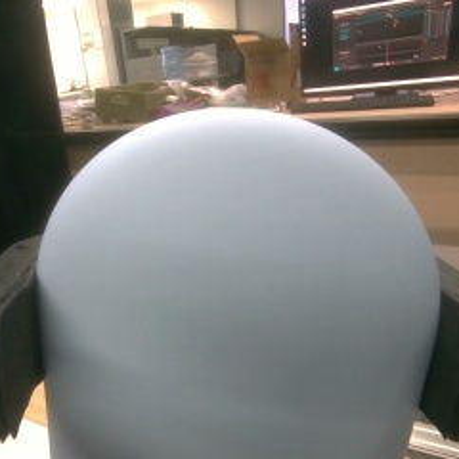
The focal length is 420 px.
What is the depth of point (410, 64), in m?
1.491
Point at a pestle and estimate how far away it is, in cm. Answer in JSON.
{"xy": [238, 287], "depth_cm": 6.7}
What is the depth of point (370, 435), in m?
0.073
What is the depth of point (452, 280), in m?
0.078
